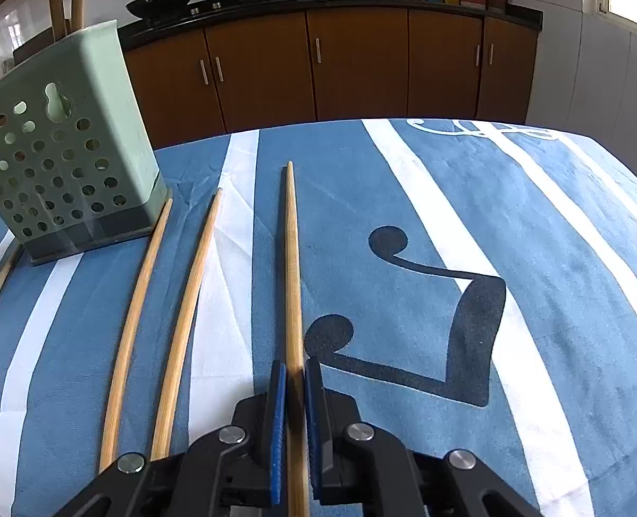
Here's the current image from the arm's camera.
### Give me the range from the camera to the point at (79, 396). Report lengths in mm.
around 118 mm

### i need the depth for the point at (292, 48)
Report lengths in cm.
around 107.7 cm

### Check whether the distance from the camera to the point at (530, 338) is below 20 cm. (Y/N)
Y

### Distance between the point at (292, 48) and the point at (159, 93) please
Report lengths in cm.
around 54.5 cm

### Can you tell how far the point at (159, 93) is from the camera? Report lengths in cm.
around 106.8 cm

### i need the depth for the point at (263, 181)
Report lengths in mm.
around 237 mm

